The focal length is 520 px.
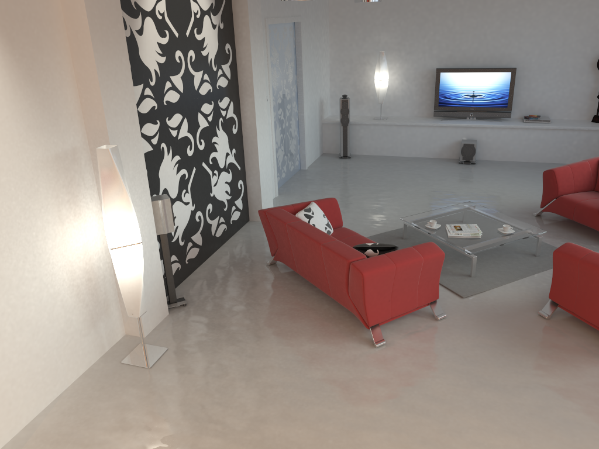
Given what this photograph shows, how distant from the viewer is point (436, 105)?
966cm

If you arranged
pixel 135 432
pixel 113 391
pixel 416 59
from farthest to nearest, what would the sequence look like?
pixel 416 59 > pixel 113 391 > pixel 135 432

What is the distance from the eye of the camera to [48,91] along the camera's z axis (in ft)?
11.7

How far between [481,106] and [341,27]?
302cm

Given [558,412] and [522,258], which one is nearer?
[558,412]

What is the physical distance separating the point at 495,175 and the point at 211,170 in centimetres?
496

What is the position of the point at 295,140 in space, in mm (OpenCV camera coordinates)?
(-75, -1451, 8905)

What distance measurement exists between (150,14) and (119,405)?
3287mm

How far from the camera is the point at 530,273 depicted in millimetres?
5377

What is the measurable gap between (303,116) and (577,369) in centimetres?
614

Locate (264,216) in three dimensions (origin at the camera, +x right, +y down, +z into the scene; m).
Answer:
(-0.36, -0.08, 5.36)

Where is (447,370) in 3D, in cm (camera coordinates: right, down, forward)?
(115, 113, 401)

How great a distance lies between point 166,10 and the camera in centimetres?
482

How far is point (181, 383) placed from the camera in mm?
3981

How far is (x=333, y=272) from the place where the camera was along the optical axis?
4491mm

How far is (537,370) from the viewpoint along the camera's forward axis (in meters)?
3.97

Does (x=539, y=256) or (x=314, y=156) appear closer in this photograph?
(x=539, y=256)

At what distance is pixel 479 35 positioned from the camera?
363 inches

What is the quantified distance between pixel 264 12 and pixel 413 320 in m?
4.64

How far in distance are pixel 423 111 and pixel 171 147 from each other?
630cm

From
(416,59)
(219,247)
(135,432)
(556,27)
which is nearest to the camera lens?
(135,432)

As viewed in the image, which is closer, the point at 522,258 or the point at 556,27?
the point at 522,258

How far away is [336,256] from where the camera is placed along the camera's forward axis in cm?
434
